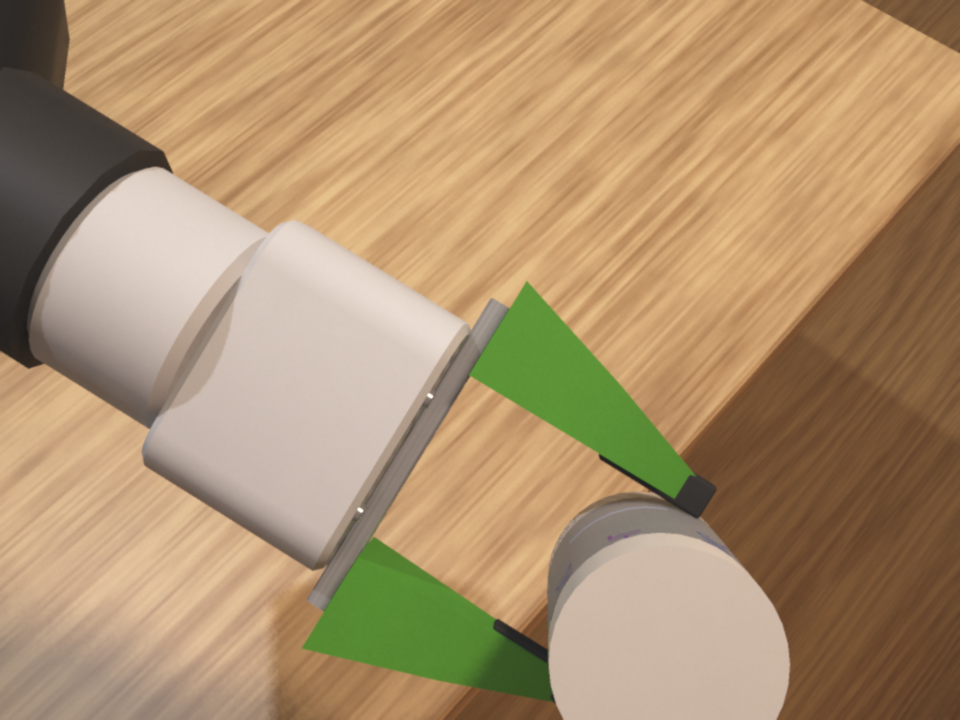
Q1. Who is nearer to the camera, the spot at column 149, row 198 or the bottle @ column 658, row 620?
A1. bottle @ column 658, row 620

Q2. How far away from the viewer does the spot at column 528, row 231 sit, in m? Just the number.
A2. 0.664

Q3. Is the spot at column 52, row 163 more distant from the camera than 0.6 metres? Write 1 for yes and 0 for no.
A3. 0

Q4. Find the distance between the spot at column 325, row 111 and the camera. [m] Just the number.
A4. 0.714

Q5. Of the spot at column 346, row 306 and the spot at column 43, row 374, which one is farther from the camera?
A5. spot at column 43, row 374

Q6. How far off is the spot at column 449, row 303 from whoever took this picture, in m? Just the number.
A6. 0.640

